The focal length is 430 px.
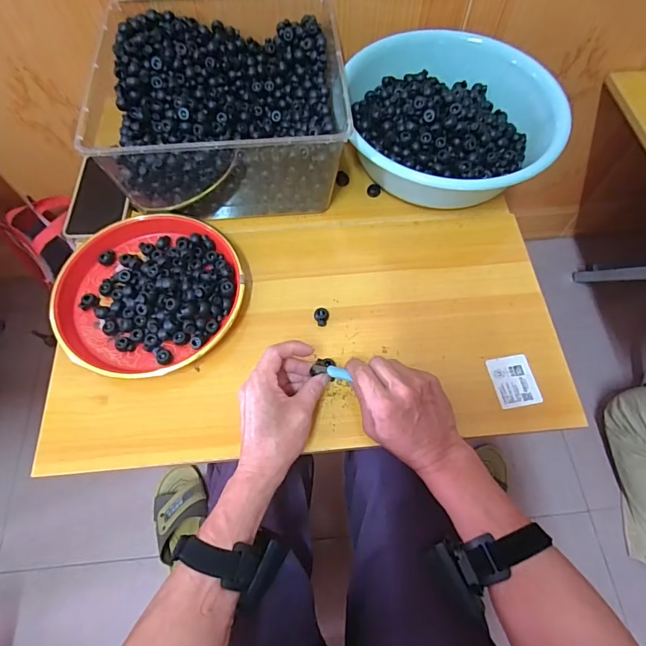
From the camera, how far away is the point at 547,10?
594 millimetres

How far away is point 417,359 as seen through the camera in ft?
1.65

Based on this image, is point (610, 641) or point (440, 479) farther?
point (440, 479)

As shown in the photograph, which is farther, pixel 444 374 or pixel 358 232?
pixel 358 232

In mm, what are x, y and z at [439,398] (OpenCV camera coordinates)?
(117, 77, 433)

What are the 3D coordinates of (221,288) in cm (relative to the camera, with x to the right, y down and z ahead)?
(-12.1, -4.1, 51.0)

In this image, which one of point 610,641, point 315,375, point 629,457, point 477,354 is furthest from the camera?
point 629,457

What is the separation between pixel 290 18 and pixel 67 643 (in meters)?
1.06

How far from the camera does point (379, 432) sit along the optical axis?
1.403 ft

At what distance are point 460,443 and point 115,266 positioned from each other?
457mm

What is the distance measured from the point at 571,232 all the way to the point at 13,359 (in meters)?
1.35

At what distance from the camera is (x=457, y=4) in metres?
0.57

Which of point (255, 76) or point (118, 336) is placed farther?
point (255, 76)

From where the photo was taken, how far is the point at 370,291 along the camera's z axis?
1.751ft

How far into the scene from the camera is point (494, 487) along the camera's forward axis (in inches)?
15.57

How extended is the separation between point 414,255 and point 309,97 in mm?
254

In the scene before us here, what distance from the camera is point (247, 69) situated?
22.95 inches

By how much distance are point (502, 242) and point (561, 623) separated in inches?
16.10

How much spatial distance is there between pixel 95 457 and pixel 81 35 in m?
0.55

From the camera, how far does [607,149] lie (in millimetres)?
836

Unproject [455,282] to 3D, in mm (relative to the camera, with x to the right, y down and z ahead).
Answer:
(167, -50, 539)

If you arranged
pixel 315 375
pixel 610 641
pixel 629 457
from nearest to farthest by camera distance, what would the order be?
pixel 610 641
pixel 315 375
pixel 629 457

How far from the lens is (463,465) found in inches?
16.05
